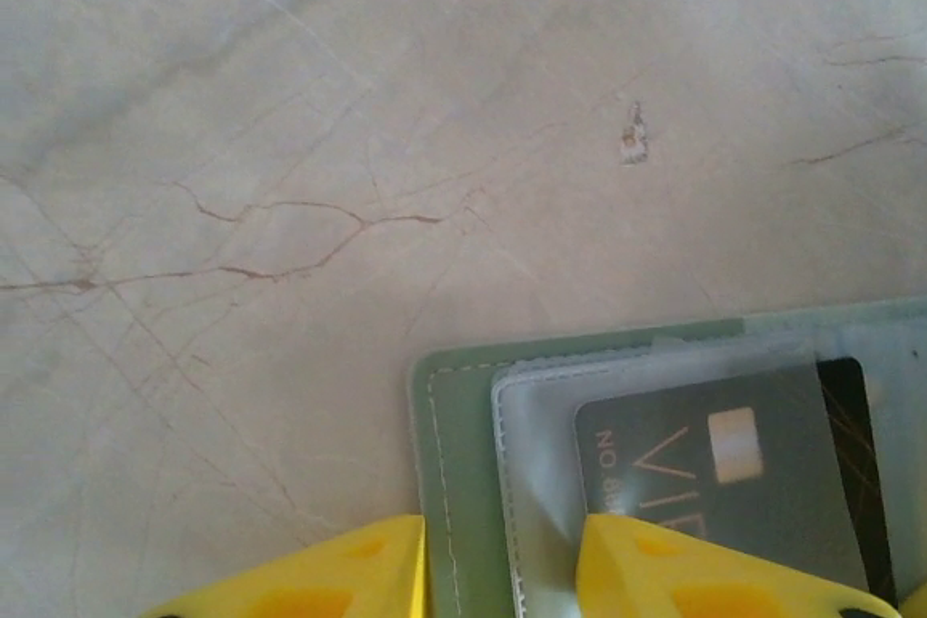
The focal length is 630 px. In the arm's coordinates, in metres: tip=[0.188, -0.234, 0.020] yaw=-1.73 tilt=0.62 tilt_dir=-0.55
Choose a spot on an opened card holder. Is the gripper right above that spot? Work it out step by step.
Opened card holder: pixel (433, 469)
Where the gripper would land: (500, 541)
Error right in the image ≈ -0.010 m
Error up in the image ≈ 0.012 m
Image right, in the arm's axes = (cos(yaw), sin(yaw)) = (cos(-1.73), sin(-1.73)) = (-0.159, -0.987)
Image up, in the arm's axes = (-sin(yaw), cos(yaw)) = (0.987, -0.159)
Move = error right × image right + error up × image up = -0.010 × (-0.159, -0.987) + 0.012 × (0.987, -0.159) = (0.013, 0.008) m
Goal = tip + move = (0.188, -0.234) + (0.013, 0.008) = (0.201, -0.226) m
Length of the move = √(0.013² + 0.008²) = 0.015 m
Lined up (within 0.02 m)? 0.015 < 0.02, so yes
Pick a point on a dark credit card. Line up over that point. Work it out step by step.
Dark credit card: pixel (706, 479)
Where the gripper would land: (500, 541)
Error right in the image ≈ 0.034 m
Error up in the image ≈ 0.009 m
Image right, in the arm's axes = (cos(yaw), sin(yaw)) = (cos(-1.73), sin(-1.73)) = (-0.159, -0.987)
Image up, in the arm's axes = (-sin(yaw), cos(yaw)) = (0.987, -0.159)
Move = error right × image right + error up × image up = 0.034 × (-0.159, -0.987) + 0.009 × (0.987, -0.159) = (0.003, -0.035) m
Goal = tip + move = (0.188, -0.234) + (0.003, -0.035) = (0.191, -0.269) m
Length of the move = √(0.003² + (-0.035)²) = 0.035 m
Already lined up (within 0.02 m)? 0.035 ≥ 0.02, so no
